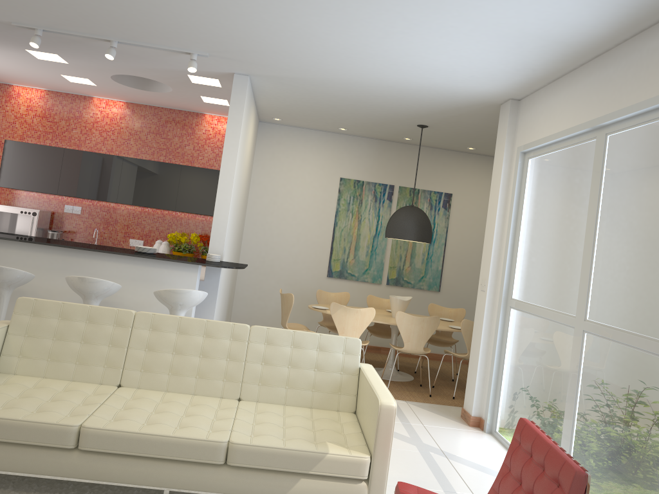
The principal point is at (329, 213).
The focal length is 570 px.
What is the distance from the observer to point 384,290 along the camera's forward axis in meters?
8.56

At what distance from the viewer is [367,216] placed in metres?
8.56

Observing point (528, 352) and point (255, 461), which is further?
point (528, 352)

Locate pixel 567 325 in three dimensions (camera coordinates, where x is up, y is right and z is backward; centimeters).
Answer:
(-83, 176, -422)

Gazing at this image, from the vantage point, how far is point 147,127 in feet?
27.4

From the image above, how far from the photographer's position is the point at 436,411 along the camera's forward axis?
5770 millimetres

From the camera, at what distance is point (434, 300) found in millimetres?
8617

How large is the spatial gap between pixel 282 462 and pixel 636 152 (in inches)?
114

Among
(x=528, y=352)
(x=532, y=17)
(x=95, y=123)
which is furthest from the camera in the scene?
(x=95, y=123)

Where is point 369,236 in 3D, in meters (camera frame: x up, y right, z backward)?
(-0.35, 0.59, -8.56)

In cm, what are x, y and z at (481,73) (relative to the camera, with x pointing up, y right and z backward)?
(122, 132, -495)

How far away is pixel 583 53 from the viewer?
13.8 ft

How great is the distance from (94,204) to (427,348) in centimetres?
512

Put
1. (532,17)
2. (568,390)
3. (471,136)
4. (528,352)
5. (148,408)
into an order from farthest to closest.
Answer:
(471,136)
(528,352)
(568,390)
(532,17)
(148,408)

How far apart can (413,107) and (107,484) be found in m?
4.83

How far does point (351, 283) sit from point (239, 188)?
2617mm

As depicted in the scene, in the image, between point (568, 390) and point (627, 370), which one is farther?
point (568, 390)

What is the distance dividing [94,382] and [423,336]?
12.2 feet

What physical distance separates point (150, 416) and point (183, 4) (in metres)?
2.94

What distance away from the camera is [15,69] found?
7259mm

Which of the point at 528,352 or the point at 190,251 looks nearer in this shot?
the point at 528,352

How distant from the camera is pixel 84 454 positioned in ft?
9.85

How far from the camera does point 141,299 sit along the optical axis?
5.25 metres
